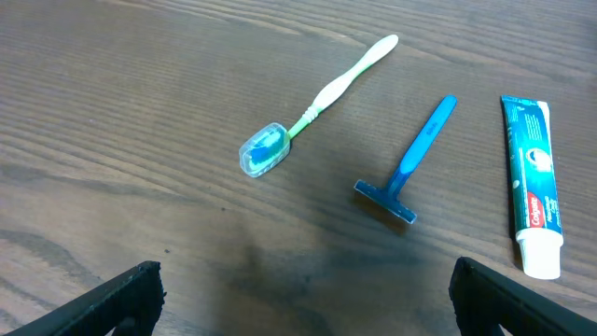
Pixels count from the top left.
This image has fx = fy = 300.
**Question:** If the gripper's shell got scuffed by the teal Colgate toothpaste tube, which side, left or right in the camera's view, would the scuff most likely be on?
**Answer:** Right.

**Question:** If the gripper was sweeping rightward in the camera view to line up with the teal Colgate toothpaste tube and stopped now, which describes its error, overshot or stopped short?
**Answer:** Stopped short.

